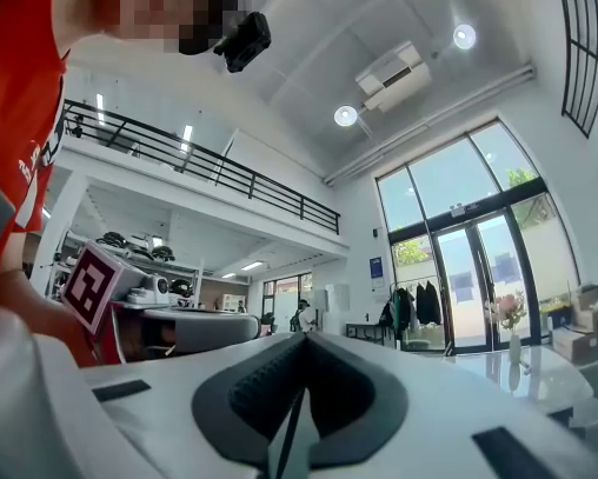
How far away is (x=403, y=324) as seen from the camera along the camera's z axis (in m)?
2.826

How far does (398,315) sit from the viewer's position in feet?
9.551

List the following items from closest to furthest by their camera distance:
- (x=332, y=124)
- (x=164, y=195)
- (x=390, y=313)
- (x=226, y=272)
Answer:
(x=164, y=195) → (x=390, y=313) → (x=332, y=124) → (x=226, y=272)

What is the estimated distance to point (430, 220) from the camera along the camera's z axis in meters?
3.332

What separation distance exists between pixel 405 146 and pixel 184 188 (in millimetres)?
4936

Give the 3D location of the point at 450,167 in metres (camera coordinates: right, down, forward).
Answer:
(3.469, -1.671, 3.161)

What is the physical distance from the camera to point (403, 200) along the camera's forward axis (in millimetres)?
3987

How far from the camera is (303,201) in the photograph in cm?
416.7

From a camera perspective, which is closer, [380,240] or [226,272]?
[380,240]

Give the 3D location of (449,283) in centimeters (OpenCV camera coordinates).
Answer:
(293.5, 85.9, 279.0)

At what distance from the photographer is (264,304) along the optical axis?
716.9 cm

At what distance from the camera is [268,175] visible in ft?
12.765

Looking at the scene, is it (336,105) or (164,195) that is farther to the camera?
(336,105)

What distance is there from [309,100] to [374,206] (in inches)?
125.92

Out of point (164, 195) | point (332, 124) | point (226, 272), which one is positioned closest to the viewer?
point (164, 195)

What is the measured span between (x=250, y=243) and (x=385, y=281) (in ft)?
10.540

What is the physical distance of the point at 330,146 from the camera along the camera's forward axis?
5.083m

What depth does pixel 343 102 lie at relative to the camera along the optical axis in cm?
381.8

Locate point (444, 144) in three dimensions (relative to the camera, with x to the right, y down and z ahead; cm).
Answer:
(352.5, -234.7, 327.2)

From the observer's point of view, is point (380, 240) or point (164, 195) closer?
point (164, 195)

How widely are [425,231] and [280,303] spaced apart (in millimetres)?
5319

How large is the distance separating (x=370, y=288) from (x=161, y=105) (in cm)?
740.7

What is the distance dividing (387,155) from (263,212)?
11.862 feet
